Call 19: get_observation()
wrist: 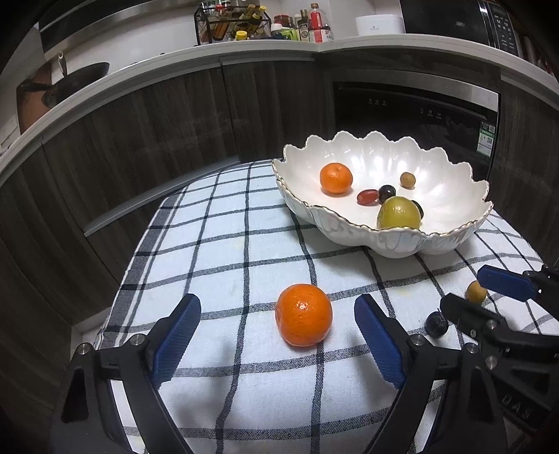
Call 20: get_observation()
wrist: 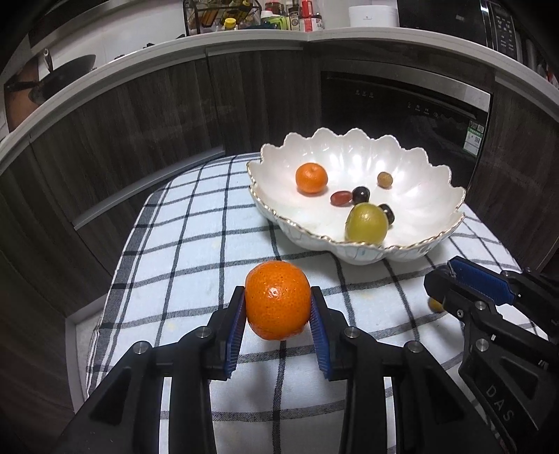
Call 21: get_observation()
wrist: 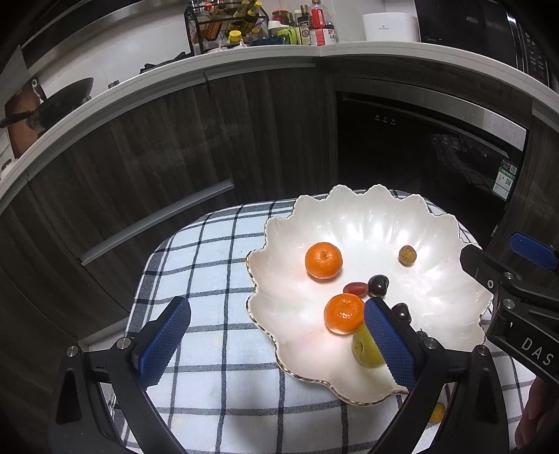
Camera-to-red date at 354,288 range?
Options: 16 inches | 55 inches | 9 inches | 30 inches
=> 9 inches
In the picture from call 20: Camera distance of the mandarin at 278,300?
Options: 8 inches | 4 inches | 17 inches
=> 4 inches
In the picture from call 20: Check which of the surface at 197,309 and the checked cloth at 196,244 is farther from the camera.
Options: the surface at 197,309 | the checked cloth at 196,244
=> the checked cloth at 196,244
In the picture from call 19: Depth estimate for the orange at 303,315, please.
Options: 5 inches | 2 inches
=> 5 inches
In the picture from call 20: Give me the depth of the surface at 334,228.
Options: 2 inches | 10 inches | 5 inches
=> 10 inches
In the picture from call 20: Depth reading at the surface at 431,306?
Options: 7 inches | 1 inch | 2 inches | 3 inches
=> 7 inches
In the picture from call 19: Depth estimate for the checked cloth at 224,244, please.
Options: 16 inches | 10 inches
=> 10 inches
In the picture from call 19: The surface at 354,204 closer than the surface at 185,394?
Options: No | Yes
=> No
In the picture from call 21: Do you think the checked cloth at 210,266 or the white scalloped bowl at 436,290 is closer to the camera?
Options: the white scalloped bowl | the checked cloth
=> the white scalloped bowl
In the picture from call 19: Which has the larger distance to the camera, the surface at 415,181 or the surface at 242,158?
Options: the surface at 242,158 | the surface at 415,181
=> the surface at 242,158
